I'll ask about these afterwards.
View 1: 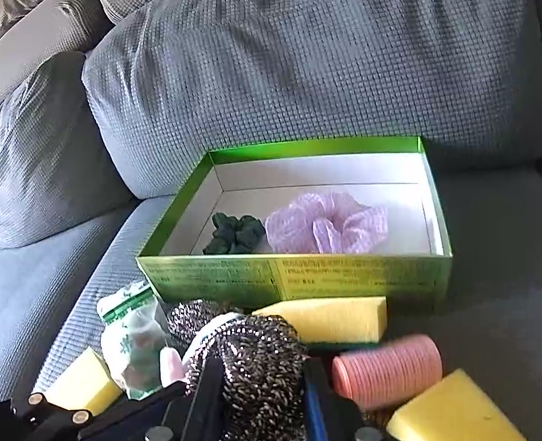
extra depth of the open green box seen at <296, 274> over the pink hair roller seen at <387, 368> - 0.074 meters
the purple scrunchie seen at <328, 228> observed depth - 0.316 meters
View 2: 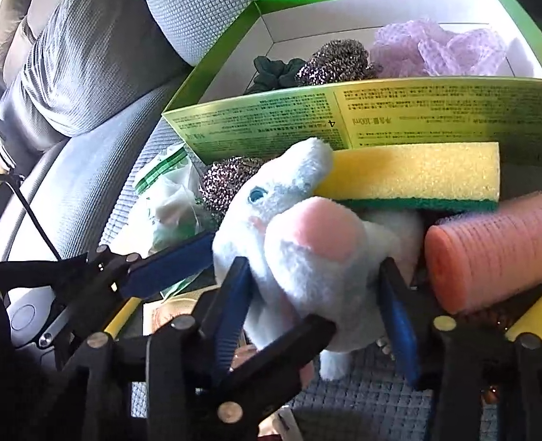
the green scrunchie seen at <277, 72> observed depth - 0.251 meters
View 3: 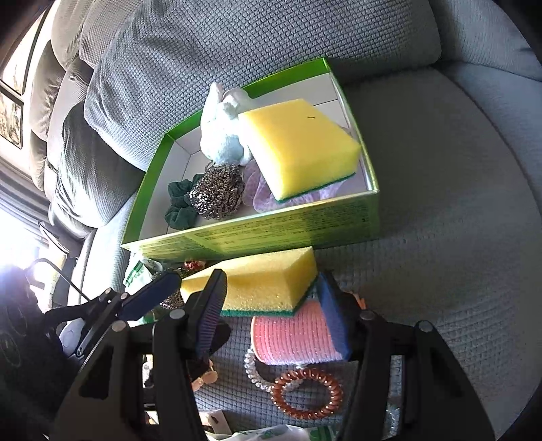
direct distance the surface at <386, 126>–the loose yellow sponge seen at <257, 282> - 0.210 meters
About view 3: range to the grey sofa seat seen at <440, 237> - 0.125 meters
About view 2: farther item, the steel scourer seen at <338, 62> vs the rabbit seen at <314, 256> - The steel scourer
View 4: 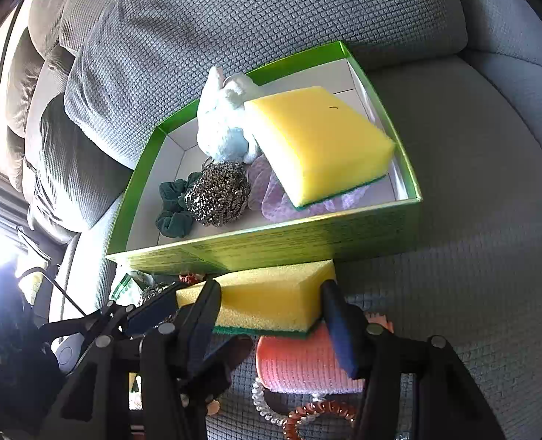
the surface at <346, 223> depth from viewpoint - 0.104 meters
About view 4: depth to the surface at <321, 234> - 0.116 meters
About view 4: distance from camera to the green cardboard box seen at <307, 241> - 0.124 meters
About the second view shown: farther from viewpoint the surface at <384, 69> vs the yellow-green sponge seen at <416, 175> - The surface at <384, 69>
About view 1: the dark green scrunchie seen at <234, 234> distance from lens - 0.370 meters
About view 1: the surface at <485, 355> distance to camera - 0.227 meters
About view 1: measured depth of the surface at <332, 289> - 0.279 meters
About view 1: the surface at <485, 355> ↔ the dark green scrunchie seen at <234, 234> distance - 0.273 meters
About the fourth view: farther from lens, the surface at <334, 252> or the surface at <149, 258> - The surface at <149, 258>
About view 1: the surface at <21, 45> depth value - 0.611 meters
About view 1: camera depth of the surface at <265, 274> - 0.286 meters
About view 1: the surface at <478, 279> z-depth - 0.289 meters
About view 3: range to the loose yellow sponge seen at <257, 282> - 0.118 meters
